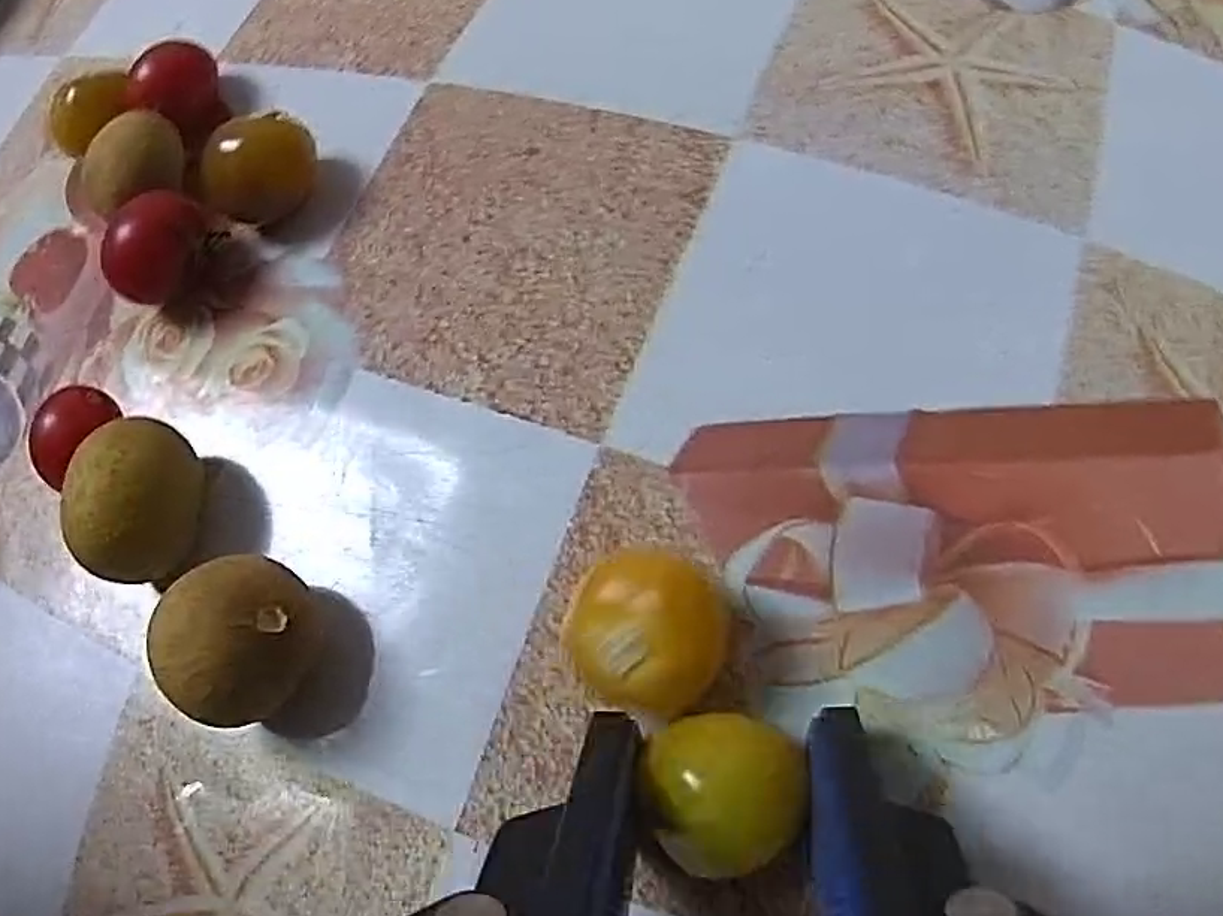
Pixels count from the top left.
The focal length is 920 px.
- Is the yellow tomato at x=645, y=620 narrow enough to go between the gripper's fingers at their full opening of 2 inches?
[A] No
[B] Yes
- [B] Yes
- In comparison with the red cherry tomato at x=63, y=417, is the yellow tomato at x=645, y=620 positioned left or right in the photo?
[A] left
[B] right
- [B] right
- In the photo, compared with the red cherry tomato at x=63, y=417, is the yellow-green tomato at x=719, y=774 down or up?
[A] up
[B] down
- [B] down
- The red cherry tomato at x=63, y=417 stays put; if you carried the yellow-green tomato at x=719, y=774 there, would you move it right or left across the image?
[A] right
[B] left
- [B] left
- vertically in the picture, does the yellow-green tomato at x=719, y=774 go down or up to reach the yellow tomato at x=645, y=620?
[A] up
[B] down
- [A] up
